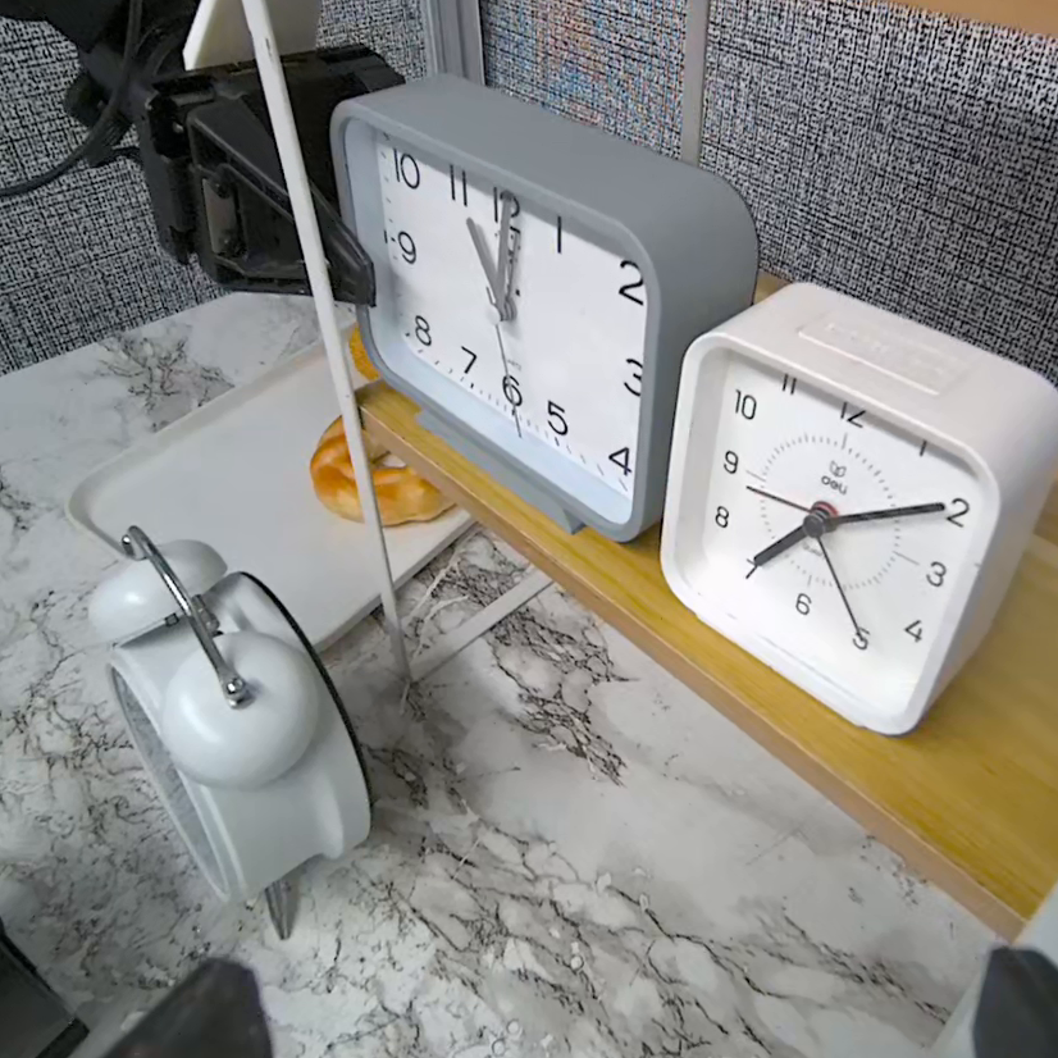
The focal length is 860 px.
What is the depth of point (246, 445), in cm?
59.1
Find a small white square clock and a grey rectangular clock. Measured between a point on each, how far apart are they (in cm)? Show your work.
Small white square clock: at (870, 446), depth ≈ 20.8 cm
Grey rectangular clock: at (562, 254), depth ≈ 24.8 cm
Gap in the image plane ≈ 9.5 cm
Depth gap = 24.8 − 20.8 = 4.0 cm
Distance = √(gap in the image plane² + depth gap²) = √(9.5² + 4.0²) = 10.3 cm
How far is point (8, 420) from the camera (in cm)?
61.5
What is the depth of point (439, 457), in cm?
32.2
